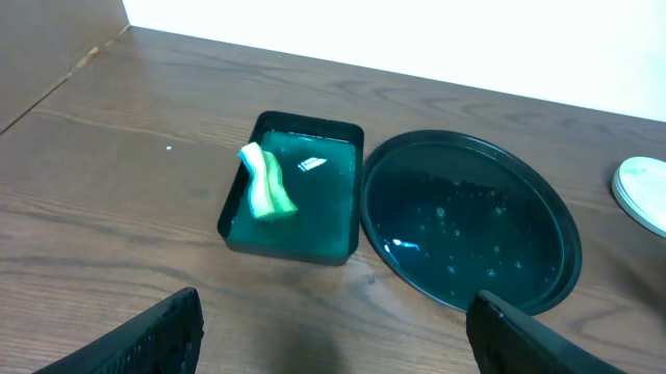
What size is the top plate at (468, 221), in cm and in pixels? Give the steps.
Physical size ~ 34.9 cm
Edge pixels: (364, 172), (577, 278)
Size in the image = sqrt((577 - 364)**2 + (278 - 172)**2) = 238 px
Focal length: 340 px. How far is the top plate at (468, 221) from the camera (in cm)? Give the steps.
Distance from the camera = focal length * physical size / size in the image = 340 * 34.9 / 238 = 49.9 cm
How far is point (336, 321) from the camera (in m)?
0.420
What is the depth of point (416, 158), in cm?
61.9
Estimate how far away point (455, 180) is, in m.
0.596
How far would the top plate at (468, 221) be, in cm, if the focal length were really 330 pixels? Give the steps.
Distance from the camera = focal length * physical size / size in the image = 330 * 34.9 / 238 = 48.4 cm
